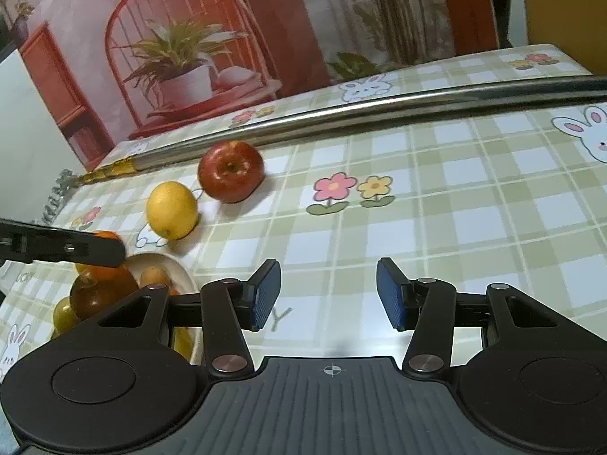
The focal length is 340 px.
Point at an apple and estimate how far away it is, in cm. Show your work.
Position in the image: (231, 170)
Endpoints: (208, 195), (253, 147)
Apparent size = sqrt((253 - 208)^2 + (195 - 147)^2) = 66 px
Actual size ≈ 6.5 cm
Distance from the camera = focal length * actual size / apparent size = 340 * 6.5 / 66 = 33.5 cm
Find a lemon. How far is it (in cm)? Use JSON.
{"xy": [171, 208], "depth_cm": 29.0}
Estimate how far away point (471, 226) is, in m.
0.225
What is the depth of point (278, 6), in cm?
61.3
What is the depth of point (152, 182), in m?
0.439
